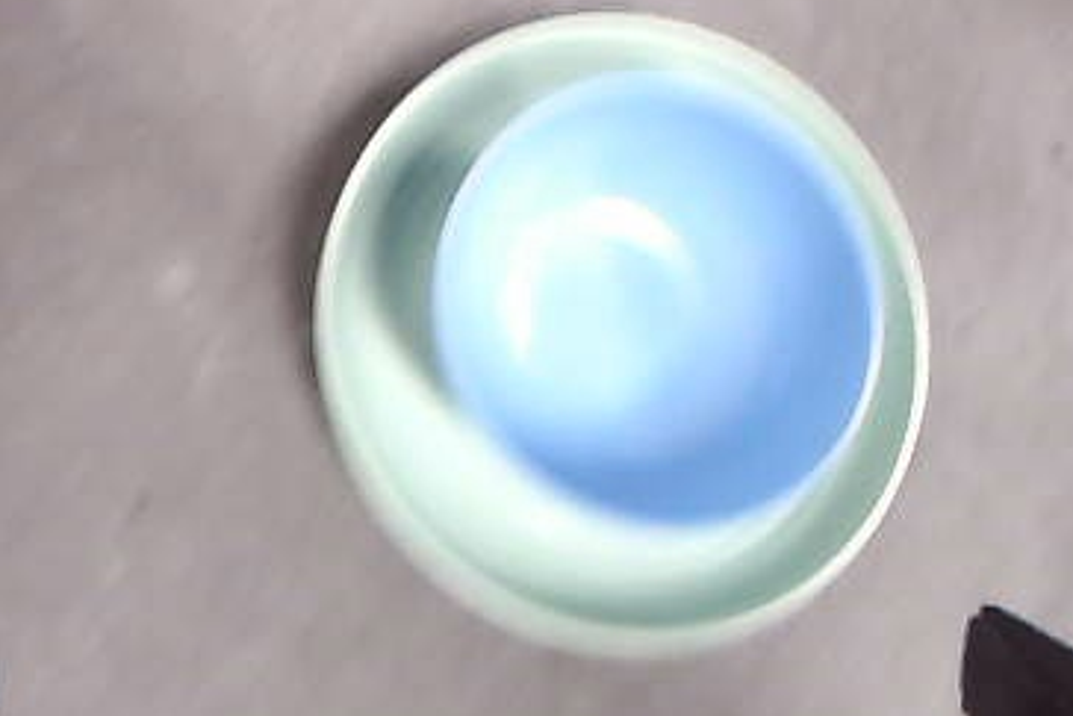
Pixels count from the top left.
Input: How wide must the gripper open to fit around the plate?
Output: around 20.2 centimeters
Input: Distance from the bowl at (652, 296) to the plate at (390, 243)?
Output: around 9.0 centimeters
Input: Please report the distance between the lens and the plate.
Output: around 41.8 centimeters
